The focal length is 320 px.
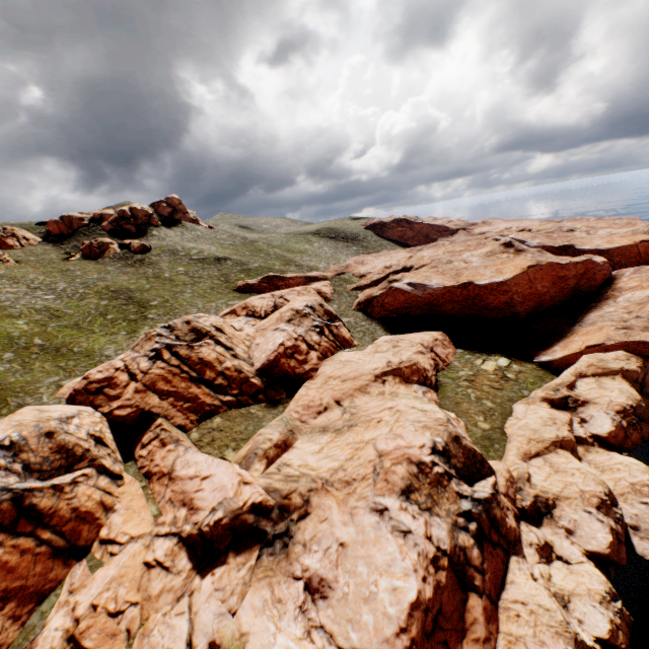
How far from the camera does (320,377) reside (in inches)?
1385

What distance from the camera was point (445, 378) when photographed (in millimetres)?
38312

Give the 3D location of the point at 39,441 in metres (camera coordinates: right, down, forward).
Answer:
(-19.28, 7.91, 21.92)

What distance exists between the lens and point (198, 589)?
18578mm

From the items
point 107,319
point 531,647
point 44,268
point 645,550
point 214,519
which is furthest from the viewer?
point 44,268

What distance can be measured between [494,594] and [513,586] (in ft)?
4.28

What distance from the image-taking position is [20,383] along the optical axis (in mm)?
32906

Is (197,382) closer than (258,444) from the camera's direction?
No

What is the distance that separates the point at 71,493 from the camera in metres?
21.0

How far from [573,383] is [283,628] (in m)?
33.7

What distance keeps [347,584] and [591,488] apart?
19.1m

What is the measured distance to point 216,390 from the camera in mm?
32312

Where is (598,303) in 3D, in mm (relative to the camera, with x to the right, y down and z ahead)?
(41843, -3171, 49500)

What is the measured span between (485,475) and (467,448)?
6.73 ft

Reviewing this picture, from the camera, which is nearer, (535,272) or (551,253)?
(535,272)

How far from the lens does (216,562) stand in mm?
19891

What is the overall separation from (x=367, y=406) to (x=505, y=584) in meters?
15.6

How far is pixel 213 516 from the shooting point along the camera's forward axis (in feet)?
67.9

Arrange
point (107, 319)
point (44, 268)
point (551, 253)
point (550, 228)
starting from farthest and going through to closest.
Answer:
1. point (550, 228)
2. point (551, 253)
3. point (44, 268)
4. point (107, 319)

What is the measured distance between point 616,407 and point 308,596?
103ft

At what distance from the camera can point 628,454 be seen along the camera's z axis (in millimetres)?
29172

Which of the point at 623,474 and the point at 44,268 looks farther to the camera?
the point at 44,268

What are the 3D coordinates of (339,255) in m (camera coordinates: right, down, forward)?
(3.54, -16.74, 78.19)
